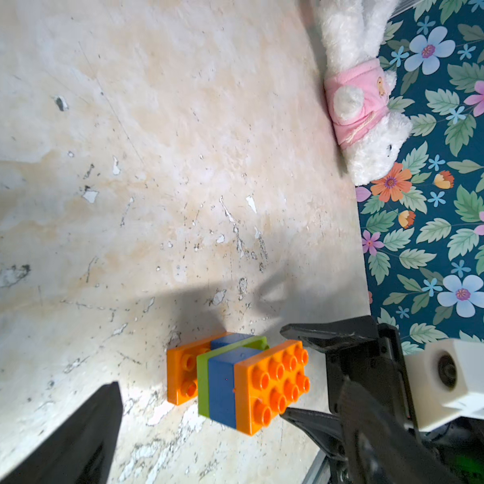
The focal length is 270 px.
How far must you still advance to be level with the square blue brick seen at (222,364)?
45mm forward.

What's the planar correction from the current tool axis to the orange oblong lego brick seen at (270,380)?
Go 20mm to the right and 45mm down.

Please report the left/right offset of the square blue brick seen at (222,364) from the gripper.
7mm to the left or so.

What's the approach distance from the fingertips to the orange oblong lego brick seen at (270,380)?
About 41mm, forward only.

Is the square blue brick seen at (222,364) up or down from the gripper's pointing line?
The gripper should go down.

